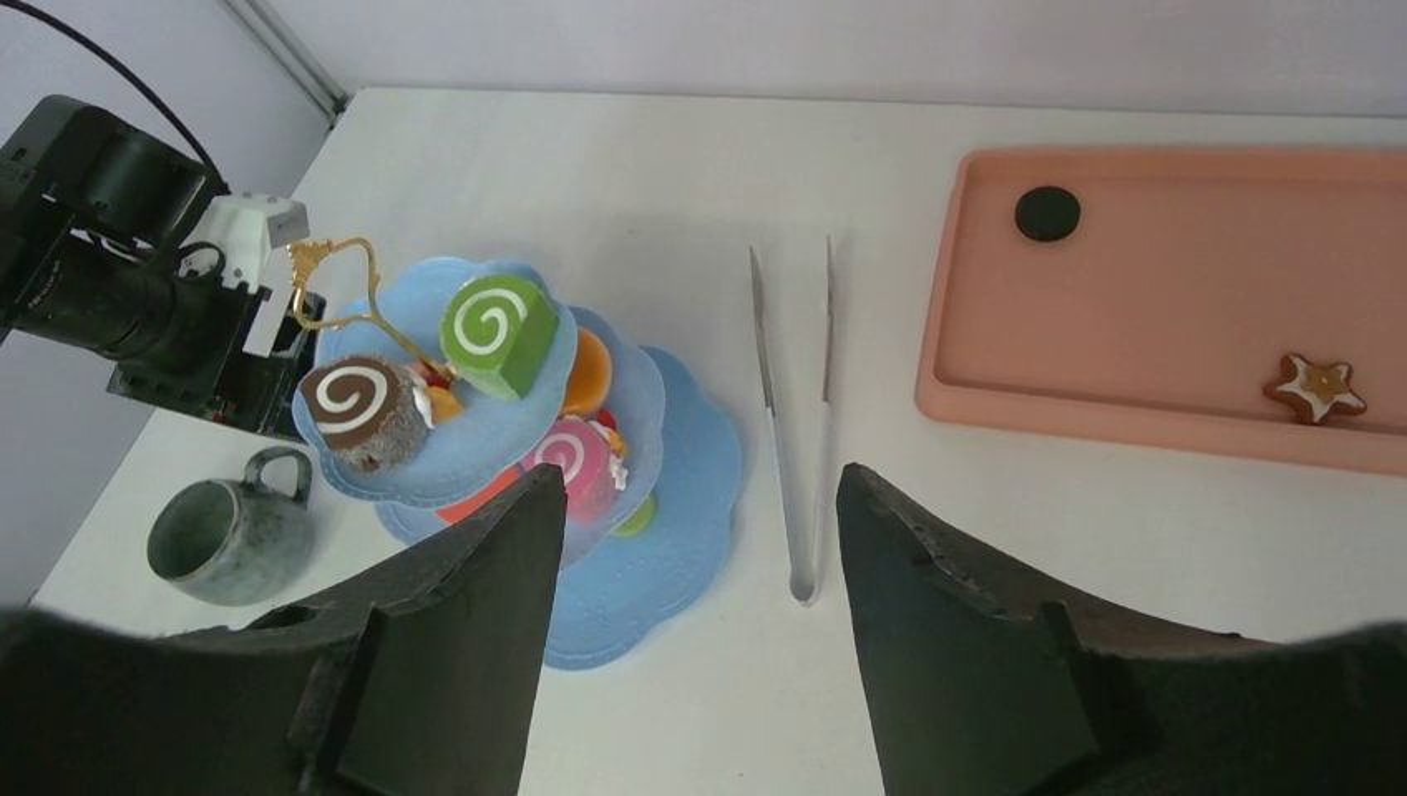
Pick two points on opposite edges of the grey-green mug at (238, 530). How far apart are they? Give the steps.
Real span ≈ 10.2 cm
Edge pixels: (213, 479), (270, 596)
Apparent span = √((270 - 213)² + (596 - 479)²) = 130 px
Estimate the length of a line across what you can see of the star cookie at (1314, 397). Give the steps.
Real span ≈ 3.7 cm
Edge pixels: (1310, 423), (1321, 367)
Apparent span = √((1321 - 1310)² + (423 - 367)²) = 57 px
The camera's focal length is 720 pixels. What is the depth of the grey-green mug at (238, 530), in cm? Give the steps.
Distance = focal length × real span / apparent span = 720 × 10.2 / 130 = 56.5 cm
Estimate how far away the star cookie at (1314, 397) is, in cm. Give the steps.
Distance = focal length × real span / apparent span = 720 × 3.7 / 57 = 46.7 cm
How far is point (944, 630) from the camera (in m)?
0.09
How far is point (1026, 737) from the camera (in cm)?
6.4
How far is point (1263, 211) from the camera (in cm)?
51.8
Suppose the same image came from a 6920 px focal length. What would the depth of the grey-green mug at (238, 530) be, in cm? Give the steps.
Distance = focal length × real span / apparent span = 6920 × 10.2 / 130 = 543.0 cm
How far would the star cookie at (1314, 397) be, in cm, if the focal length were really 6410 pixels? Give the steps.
Distance = focal length × real span / apparent span = 6410 × 3.7 / 57 = 416.1 cm
